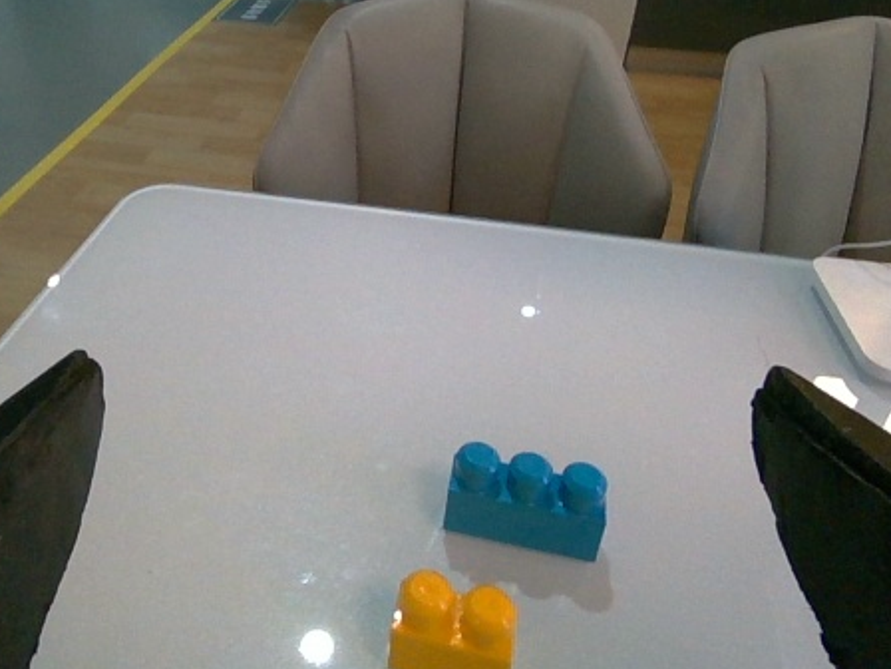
Along whichever side is longest, how long is the blue plastic brick? Answer: Best guess, 90 millimetres.
Between the block located at 456,640 and the blue plastic brick, what's closest to the camera? Answer: That would be the block.
